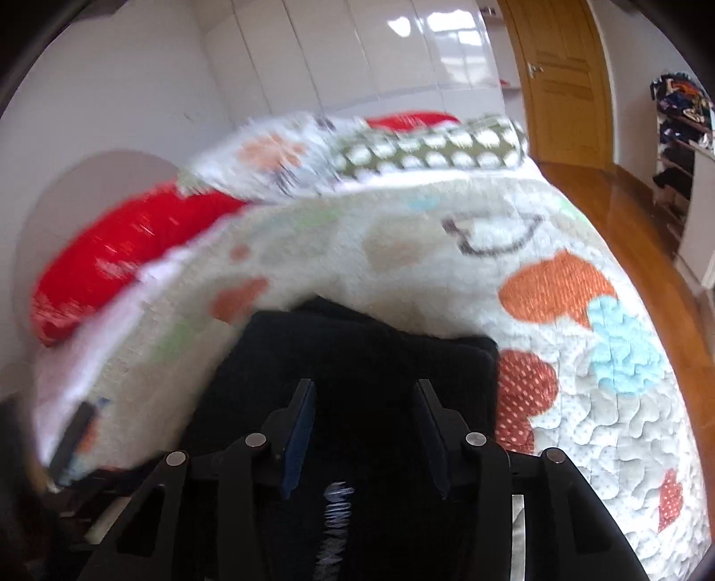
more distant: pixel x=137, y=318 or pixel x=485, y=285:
pixel x=137, y=318
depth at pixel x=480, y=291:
21 cm
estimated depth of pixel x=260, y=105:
163 cm
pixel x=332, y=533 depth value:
9 cm
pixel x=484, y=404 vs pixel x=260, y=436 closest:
pixel x=260, y=436
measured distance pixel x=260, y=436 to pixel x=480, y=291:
20 cm
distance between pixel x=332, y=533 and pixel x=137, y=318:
52 cm
